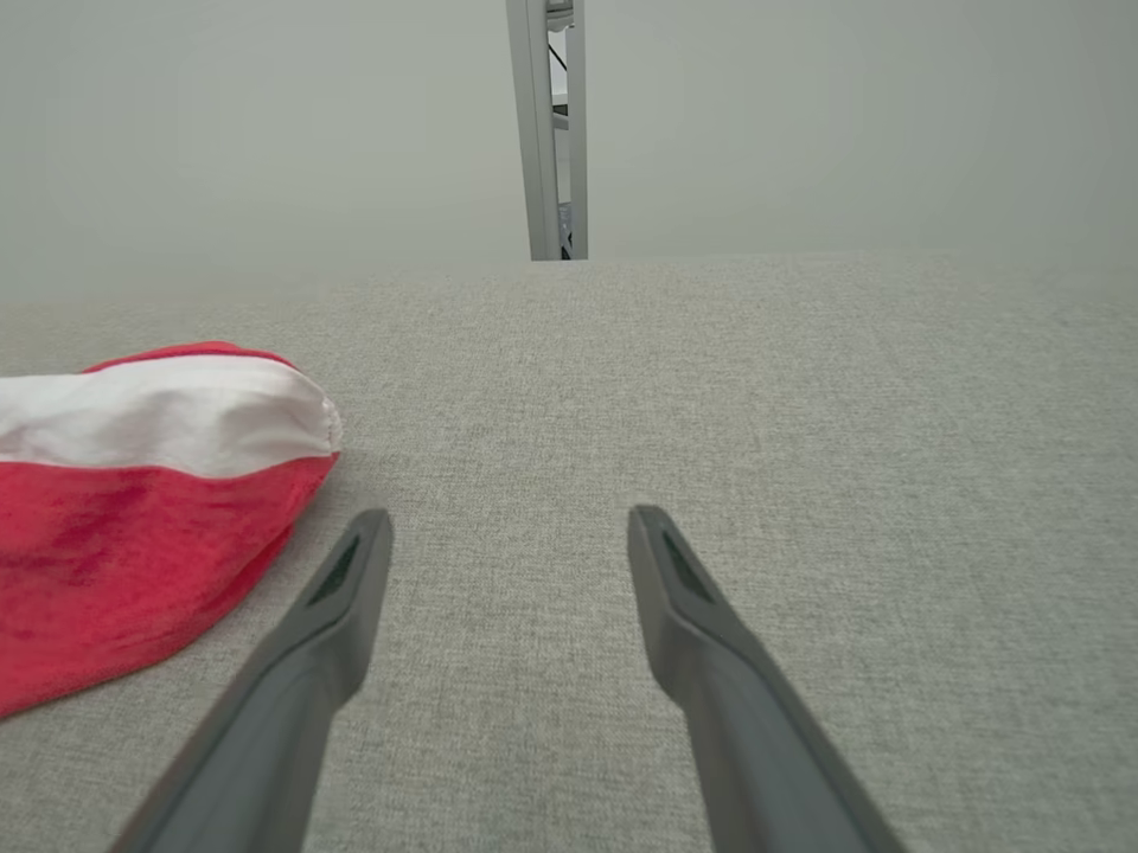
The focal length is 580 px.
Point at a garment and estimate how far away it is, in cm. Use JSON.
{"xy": [13, 528], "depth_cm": 15.7}
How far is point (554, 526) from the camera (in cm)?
19.0
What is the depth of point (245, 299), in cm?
38.0
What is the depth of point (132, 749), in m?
0.151
